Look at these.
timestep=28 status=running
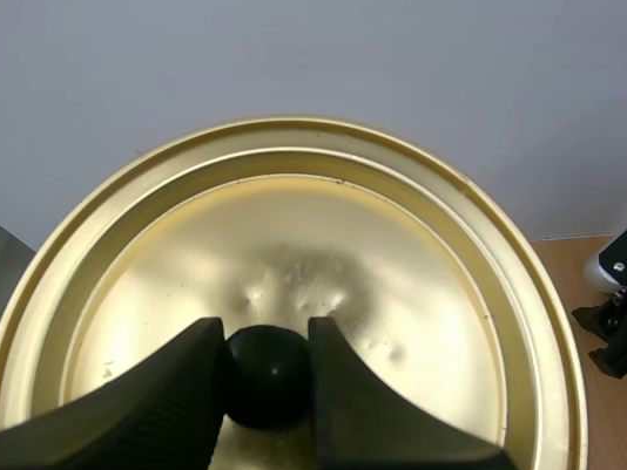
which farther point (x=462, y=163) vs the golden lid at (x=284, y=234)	point (x=462, y=163)
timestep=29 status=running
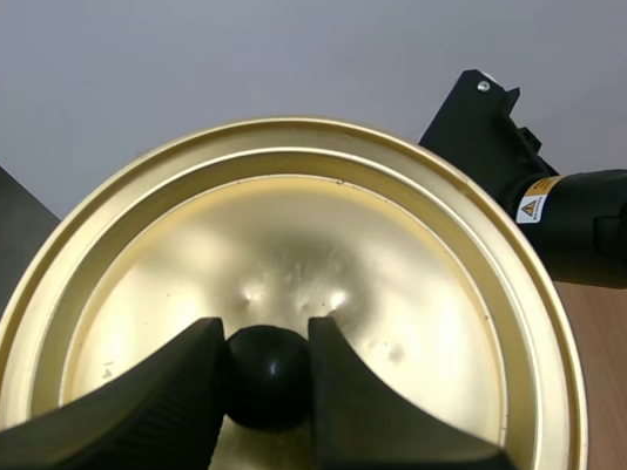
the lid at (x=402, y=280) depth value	145 millimeters
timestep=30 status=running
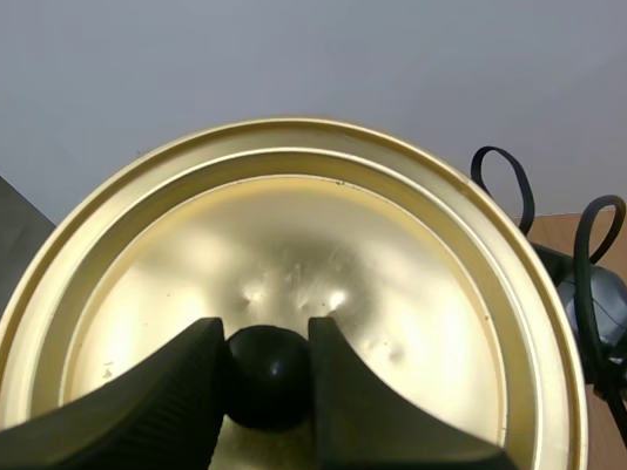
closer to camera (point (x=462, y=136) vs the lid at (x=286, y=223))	the lid at (x=286, y=223)
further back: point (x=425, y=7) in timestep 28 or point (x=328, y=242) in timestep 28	point (x=425, y=7) in timestep 28
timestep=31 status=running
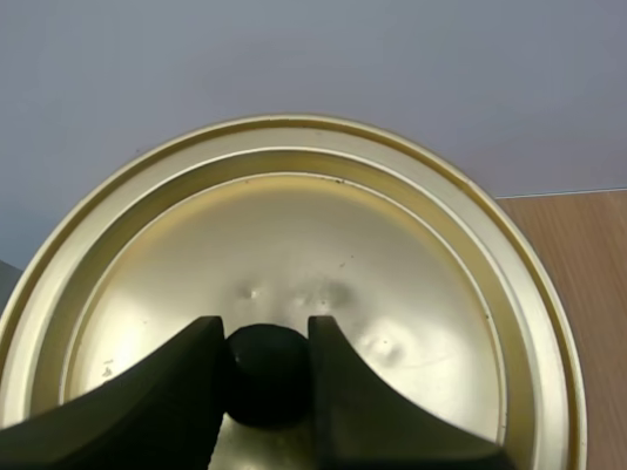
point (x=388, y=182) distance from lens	150 millimeters
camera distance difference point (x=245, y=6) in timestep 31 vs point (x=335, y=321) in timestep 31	73 millimeters
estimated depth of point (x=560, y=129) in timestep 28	374 millimeters
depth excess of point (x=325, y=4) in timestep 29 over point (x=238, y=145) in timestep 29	194 millimeters
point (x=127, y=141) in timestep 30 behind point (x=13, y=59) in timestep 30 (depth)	83 millimeters
